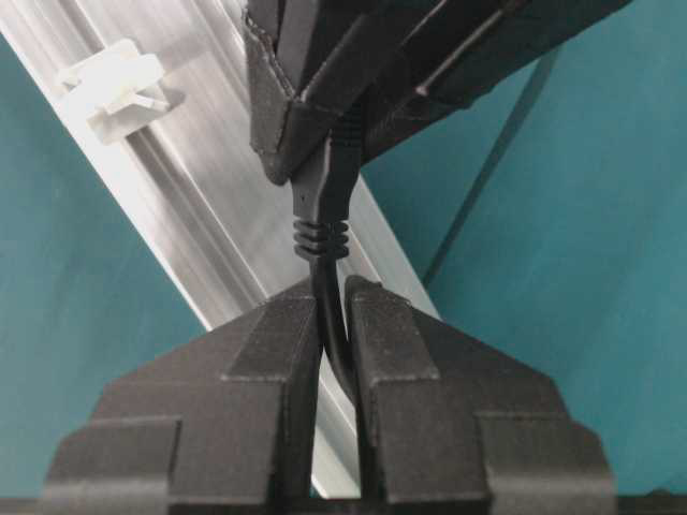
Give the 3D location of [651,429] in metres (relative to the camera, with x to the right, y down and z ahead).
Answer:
(0.125, 0.065, 0.279)

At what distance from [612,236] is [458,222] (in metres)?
0.062

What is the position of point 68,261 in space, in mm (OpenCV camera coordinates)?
(-81, -2, 208)

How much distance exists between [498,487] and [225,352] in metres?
0.044

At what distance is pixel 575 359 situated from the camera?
264 millimetres

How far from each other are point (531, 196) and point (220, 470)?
198 mm

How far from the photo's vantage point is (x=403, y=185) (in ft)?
0.760

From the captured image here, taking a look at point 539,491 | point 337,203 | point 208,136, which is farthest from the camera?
point 208,136

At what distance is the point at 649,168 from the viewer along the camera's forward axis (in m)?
0.255

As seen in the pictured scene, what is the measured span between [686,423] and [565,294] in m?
0.083

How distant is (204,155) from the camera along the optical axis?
0.195 meters

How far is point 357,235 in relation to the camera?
0.203 metres

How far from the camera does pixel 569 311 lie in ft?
0.850

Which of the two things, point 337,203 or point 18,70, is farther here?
point 18,70

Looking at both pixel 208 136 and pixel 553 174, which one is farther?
pixel 553 174

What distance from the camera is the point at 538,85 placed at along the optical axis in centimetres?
23.6

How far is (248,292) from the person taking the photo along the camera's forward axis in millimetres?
208

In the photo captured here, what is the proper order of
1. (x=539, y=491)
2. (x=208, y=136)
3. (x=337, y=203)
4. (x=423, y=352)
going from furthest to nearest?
(x=208, y=136) > (x=337, y=203) > (x=423, y=352) > (x=539, y=491)

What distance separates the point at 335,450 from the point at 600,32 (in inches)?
6.57

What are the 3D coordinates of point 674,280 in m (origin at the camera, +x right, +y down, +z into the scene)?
(0.129, 0.005, 0.268)

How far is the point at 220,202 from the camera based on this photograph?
0.655 feet

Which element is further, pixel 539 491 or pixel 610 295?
pixel 610 295

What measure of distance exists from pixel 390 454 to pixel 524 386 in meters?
0.021
